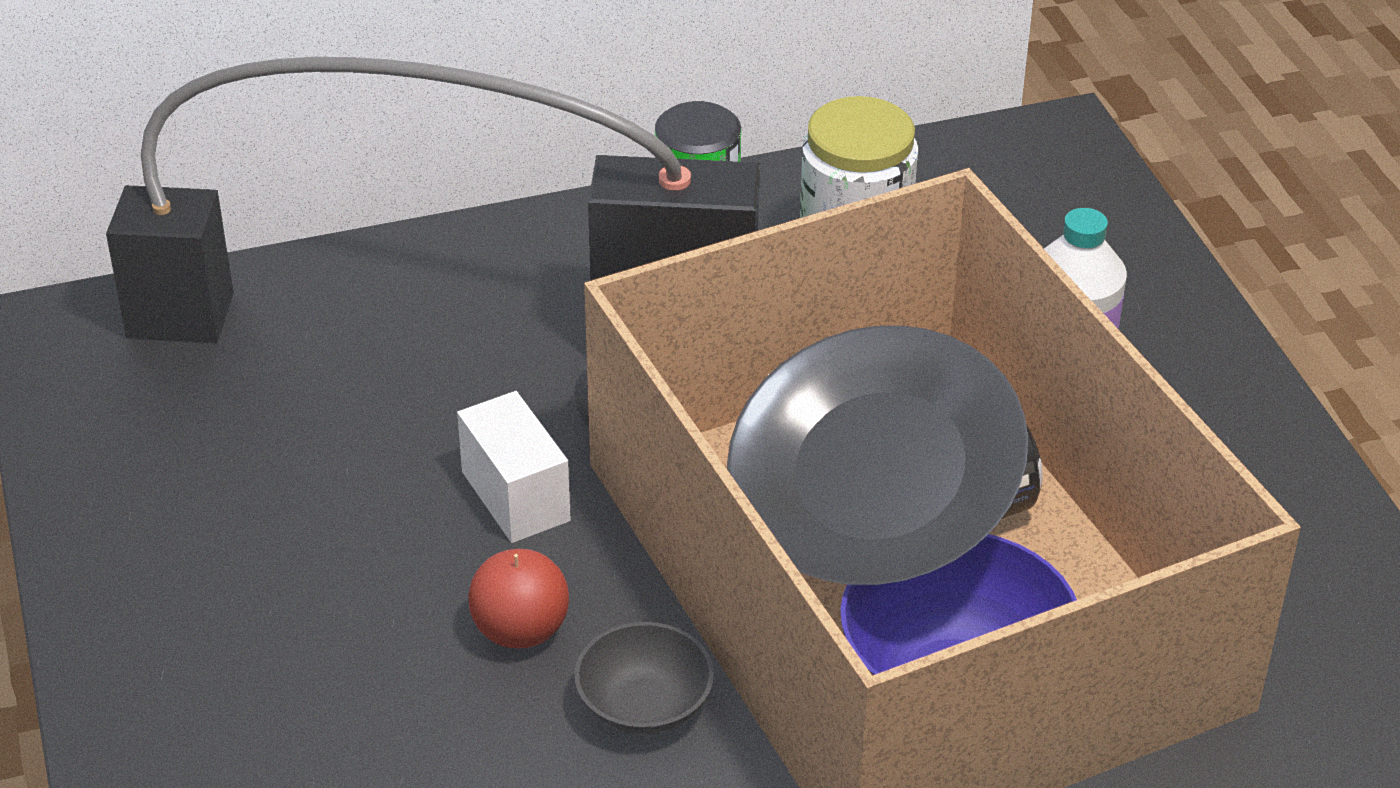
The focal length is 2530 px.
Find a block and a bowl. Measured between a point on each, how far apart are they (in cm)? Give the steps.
Block: at (514, 466), depth ≈ 173.8 cm
Bowl: at (644, 677), depth ≈ 166.8 cm
Difference in the image plane ≈ 16.4 cm
Depth difference = 173.8 - 166.8 = 7.0 cm
Total distance = sqrt(difference in the image plane^2 + depth difference^2) = sqrt(16.4^2 + 7.0^2) = 17.8 cm
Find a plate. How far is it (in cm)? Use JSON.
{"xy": [880, 453], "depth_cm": 170.0}
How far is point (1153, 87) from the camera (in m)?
3.498
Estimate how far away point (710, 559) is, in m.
1.636
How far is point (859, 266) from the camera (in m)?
1.810
